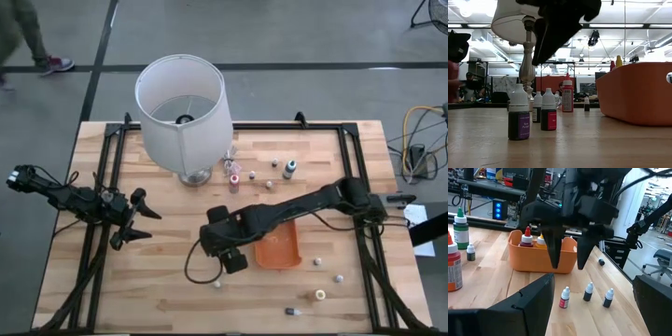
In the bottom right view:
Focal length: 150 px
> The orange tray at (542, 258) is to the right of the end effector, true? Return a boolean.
False
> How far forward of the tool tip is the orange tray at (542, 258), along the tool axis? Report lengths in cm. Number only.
29.5
